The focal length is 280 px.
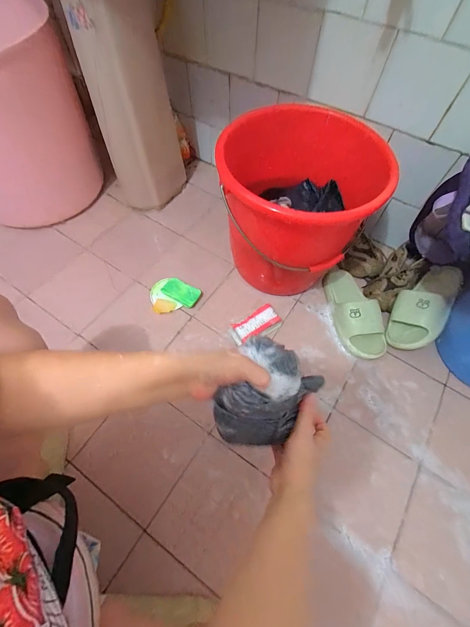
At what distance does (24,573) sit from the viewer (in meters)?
0.176

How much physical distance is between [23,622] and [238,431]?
23.3 cm

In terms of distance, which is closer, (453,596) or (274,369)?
(274,369)

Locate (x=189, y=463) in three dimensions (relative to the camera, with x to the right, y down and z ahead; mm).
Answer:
(-93, 310, 578)

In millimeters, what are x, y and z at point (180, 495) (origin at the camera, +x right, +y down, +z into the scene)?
(-107, 358, 549)

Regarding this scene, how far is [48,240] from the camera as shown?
2.675ft

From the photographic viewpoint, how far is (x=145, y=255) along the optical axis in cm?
81.4

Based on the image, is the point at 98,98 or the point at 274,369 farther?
the point at 98,98

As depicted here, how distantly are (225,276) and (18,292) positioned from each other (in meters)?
0.542

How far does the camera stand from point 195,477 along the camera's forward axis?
0.565 m

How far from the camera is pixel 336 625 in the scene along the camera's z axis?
17.47 inches

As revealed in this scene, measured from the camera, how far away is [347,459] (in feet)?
1.897

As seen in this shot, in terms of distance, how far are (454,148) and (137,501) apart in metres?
0.983

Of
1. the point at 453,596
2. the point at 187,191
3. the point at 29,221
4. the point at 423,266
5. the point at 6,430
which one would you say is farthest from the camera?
the point at 187,191

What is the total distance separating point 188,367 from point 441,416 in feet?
2.104

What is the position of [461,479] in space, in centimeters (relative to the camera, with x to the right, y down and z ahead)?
(47.0, 34.5, 57.9)

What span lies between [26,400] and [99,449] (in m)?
0.380

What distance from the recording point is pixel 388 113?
628mm

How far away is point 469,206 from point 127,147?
0.805 m

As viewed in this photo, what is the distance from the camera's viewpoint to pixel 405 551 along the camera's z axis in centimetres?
52.8

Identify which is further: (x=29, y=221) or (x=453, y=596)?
(x=29, y=221)

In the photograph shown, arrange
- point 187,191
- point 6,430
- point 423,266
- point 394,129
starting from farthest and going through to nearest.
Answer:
point 187,191, point 423,266, point 394,129, point 6,430

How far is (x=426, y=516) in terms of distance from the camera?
21.68 inches
